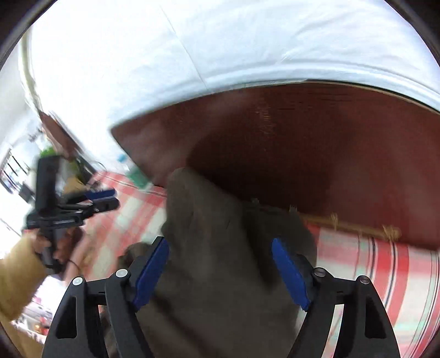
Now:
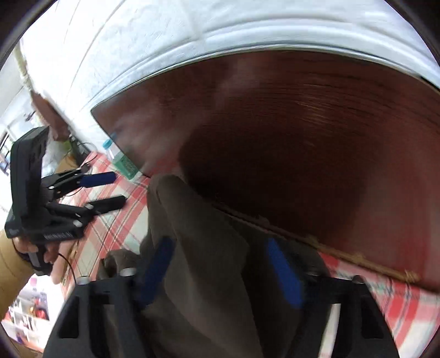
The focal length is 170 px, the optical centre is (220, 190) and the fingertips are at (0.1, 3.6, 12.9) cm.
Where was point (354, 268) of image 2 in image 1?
[334, 234]
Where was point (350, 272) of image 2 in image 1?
[332, 237]
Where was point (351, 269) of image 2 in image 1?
[331, 235]
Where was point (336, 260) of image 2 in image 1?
[318, 230]
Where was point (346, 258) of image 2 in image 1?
[325, 224]
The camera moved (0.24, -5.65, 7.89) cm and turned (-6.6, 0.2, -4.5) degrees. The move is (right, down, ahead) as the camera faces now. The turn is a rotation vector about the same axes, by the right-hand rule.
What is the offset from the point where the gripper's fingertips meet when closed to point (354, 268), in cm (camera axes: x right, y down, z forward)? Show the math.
Same point in image 1: (334, 234)
Lens distortion: too large to triangulate
Depth ≈ 16.8 cm
Right of the camera ≈ 19.6 cm
Down from the camera ≈ 11.5 cm
From the fingertips = (right, down, depth) − fingertips = (19.6, 11.5, 16.8) − (0.1, 3.6, 12.9) = (19.5, 7.9, 3.9) cm
Between the fingers? no
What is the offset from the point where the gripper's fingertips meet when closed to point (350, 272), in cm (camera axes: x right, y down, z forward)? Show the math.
Same point in image 1: (332, 237)
Lens distortion: too large to triangulate
Depth ≈ 16.7 cm
Right of the camera ≈ 18.7 cm
Down from the camera ≈ 11.8 cm
From the fingertips = (right, down, depth) − fingertips = (18.7, 11.8, 16.7) − (0.1, 3.6, 12.9) = (18.6, 8.2, 3.8) cm
Between the fingers? no
